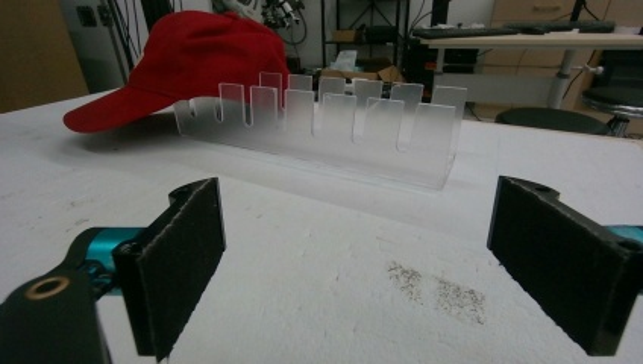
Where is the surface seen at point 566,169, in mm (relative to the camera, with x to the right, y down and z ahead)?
(215, -12, 285)

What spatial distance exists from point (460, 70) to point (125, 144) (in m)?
2.389

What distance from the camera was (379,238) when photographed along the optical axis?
0.674ft

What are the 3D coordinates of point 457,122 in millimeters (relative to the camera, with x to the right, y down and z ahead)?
(105, -47, 251)

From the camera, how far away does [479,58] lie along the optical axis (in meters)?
2.210

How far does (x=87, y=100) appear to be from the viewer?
55.8 cm

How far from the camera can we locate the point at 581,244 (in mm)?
70

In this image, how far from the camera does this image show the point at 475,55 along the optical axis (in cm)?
220.6

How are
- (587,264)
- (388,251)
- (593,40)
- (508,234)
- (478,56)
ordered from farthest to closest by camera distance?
(478,56), (593,40), (388,251), (508,234), (587,264)

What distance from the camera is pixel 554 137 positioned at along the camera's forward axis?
35.1 centimetres

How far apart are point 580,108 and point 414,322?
2.383 m

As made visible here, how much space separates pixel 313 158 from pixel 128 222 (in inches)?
6.14

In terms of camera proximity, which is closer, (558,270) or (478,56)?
(558,270)

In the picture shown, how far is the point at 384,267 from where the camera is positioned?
18.3 cm

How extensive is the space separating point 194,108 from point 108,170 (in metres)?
0.103

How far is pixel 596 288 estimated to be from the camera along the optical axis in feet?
0.220

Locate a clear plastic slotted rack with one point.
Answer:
[326,126]

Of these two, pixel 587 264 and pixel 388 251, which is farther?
pixel 388 251
